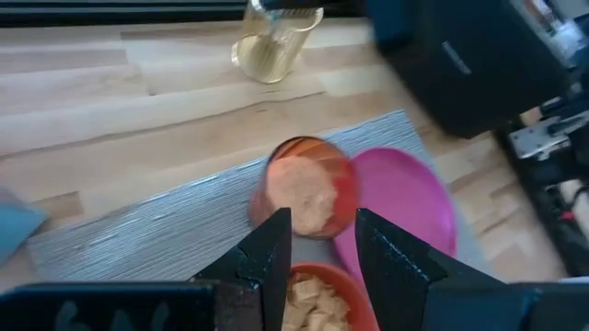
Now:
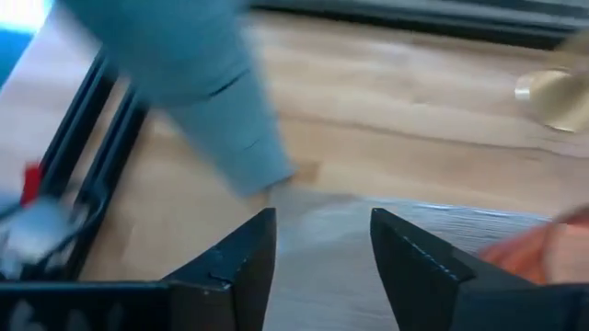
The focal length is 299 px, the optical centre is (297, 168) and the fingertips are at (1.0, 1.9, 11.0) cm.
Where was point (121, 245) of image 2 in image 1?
out of view
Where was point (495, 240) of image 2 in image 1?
[258, 184]
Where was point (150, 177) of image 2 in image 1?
out of view
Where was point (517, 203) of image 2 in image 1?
[264, 148]
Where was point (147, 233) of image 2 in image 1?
out of view
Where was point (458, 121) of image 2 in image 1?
[197, 99]
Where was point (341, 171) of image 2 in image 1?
[105, 189]
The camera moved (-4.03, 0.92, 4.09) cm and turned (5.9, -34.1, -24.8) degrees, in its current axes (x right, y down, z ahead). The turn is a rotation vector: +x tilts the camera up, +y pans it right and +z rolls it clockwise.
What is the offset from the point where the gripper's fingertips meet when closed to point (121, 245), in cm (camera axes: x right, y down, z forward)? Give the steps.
Match in image 1: out of view, so can't triangulate
Estimated depth ≈ 28.9 cm
Right of the camera = (x − centre x) × depth ÷ focal length = (121 − 297) × 28.9 ÷ 299 = -17.0 cm
Down from the camera = (y − centre y) × depth ÷ focal length = (245 − 168) × 28.9 ÷ 299 = 7.4 cm
Offset = (right, down, depth) − fingertips = (-17.0, 7.4, 28.9) − (1.0, 1.9, 11.0) = (-18.0, 5.5, 17.9) cm
Is that point where the fingertips would close? no
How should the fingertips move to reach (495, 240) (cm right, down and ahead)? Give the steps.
Match in image 1: (258, 184)
Lens distortion: small
Corrected for the turn = (258, 184) rotated by (-5.9, 34.1, 24.8) degrees = (430, 240)
Parallax in x = 430 − 495 = -65 px
Pixels from centre = 430 − 297 = 133 px
Depth = (focal length × move right − pixels from centre × move ahead) ÷ parallax = (299 × (-4.03) − 133 × 4.09) ÷ (-65) = (-1204.97 − 543.97) ÷ (-65) = -1748.94 ÷ (-65) = 26.9 cm
Right of the camera ≈ 18.1 cm
Down from the camera ≈ 6.5 cm
Offset = (right, down, depth) − fingertips = (18.1, 6.5, 26.9) − (1.0, 1.9, 11.0) = (17.1, 4.6, 15.9) cm
Is that point where the fingertips would close? no
